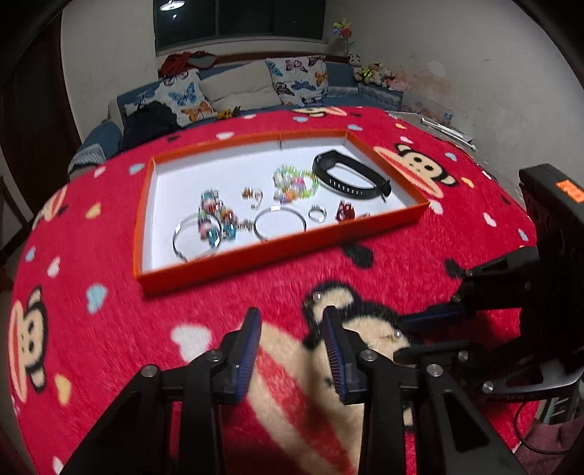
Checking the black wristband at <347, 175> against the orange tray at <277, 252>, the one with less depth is the orange tray.
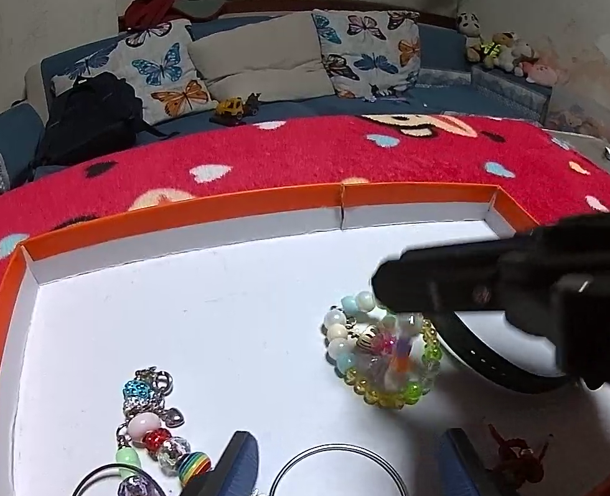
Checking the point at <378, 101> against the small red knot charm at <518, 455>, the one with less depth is the small red knot charm at <518, 455>.
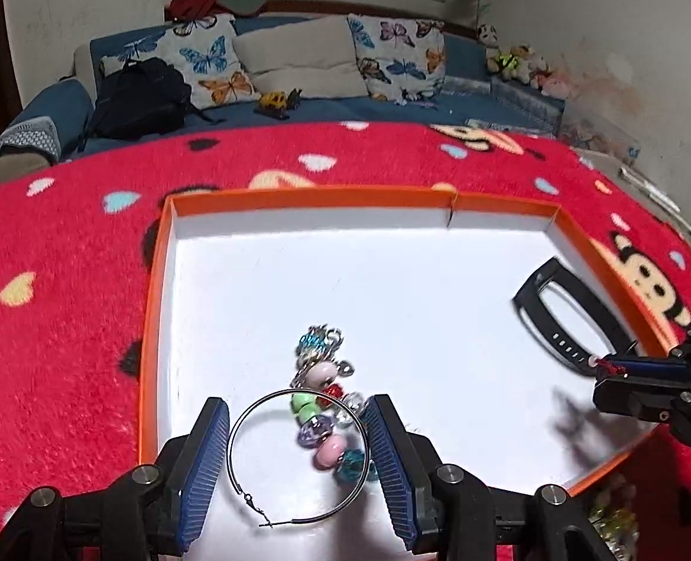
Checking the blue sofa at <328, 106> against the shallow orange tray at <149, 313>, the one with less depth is the shallow orange tray.
